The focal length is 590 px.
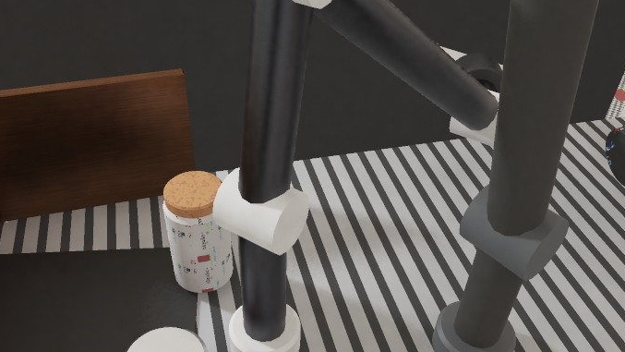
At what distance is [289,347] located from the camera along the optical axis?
580mm

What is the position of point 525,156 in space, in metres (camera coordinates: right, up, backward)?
(0.148, 0.013, -0.413)

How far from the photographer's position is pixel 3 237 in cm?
72.4

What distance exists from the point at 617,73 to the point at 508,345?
0.921m

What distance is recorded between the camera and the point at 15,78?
3.106ft

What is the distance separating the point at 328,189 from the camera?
0.818 meters

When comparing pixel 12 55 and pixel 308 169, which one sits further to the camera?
pixel 12 55

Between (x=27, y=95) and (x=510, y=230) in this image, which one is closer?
(x=510, y=230)

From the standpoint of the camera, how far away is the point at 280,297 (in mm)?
548

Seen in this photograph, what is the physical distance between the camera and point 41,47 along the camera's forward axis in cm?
92.7

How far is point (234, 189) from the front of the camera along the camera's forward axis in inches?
18.87

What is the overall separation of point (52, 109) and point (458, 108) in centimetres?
44.9

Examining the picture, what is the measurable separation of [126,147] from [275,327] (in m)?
0.311

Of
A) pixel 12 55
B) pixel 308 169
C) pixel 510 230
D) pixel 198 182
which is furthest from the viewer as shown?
pixel 12 55

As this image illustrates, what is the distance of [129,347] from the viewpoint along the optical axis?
0.565m

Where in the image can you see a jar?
(197, 233)

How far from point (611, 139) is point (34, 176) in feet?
2.343

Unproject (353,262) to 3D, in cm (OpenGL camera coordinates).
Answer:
(4.9, -10.6, -71.4)
